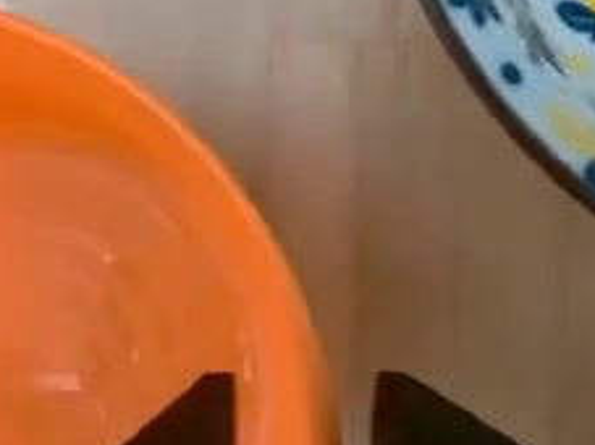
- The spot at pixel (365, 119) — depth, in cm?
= 14.4
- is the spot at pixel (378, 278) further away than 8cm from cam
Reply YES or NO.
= YES.
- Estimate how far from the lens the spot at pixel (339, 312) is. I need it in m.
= 0.146
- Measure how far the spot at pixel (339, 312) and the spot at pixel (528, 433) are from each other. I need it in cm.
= 3.7
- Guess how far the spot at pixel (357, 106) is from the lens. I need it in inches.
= 5.7
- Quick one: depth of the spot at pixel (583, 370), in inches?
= 5.6
